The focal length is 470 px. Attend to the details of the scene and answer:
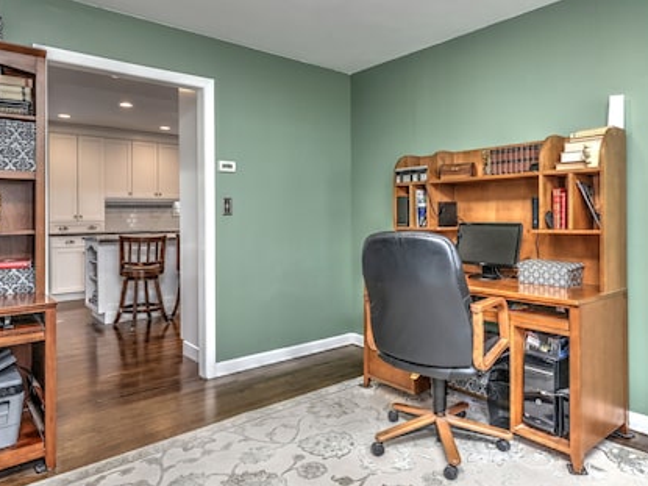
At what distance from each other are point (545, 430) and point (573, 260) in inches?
39.7

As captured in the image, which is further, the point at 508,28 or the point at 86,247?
the point at 86,247

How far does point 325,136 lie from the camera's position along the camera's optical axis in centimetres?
419

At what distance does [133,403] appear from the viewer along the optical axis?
3153mm

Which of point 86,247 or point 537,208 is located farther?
point 86,247

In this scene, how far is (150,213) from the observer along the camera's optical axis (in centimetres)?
799

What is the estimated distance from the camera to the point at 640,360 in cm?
244

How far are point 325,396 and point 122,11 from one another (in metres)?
2.82

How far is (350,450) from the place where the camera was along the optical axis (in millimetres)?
2384

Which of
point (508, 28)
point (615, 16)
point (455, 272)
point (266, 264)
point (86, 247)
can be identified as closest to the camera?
point (455, 272)

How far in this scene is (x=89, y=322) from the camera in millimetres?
5580

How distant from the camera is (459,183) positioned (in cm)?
332

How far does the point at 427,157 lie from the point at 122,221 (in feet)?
18.9

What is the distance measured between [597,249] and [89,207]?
680 centimetres

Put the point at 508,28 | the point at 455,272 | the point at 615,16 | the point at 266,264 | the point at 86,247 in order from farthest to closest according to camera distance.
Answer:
the point at 86,247 > the point at 266,264 > the point at 508,28 > the point at 615,16 > the point at 455,272

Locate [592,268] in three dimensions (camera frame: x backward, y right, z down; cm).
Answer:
(-261, 158, 15)

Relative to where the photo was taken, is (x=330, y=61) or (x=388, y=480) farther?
(x=330, y=61)

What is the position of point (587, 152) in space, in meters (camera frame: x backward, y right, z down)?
(-2.35, 1.42, -0.49)

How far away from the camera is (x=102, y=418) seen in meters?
2.95

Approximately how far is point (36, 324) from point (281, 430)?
1335mm

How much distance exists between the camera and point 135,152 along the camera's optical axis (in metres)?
7.54

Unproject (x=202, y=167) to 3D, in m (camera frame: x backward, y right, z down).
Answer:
(-3.56, -0.89, -0.56)

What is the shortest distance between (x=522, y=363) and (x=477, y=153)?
1.54 meters
